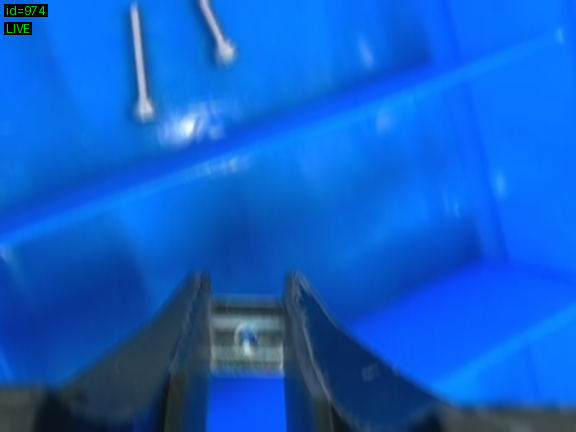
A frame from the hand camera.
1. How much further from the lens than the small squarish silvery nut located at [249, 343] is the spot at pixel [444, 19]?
Approximately 82 mm.
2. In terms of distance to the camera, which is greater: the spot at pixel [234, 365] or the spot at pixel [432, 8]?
The spot at pixel [432, 8] is further.
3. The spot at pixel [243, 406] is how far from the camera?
Roughly 186 mm.
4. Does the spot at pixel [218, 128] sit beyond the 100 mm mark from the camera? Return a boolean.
true
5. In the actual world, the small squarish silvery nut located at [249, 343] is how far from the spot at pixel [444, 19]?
About 144 mm, straight-line.
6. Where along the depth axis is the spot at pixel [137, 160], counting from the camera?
Looks like 182 mm.
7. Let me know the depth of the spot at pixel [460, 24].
Approximately 203 mm.
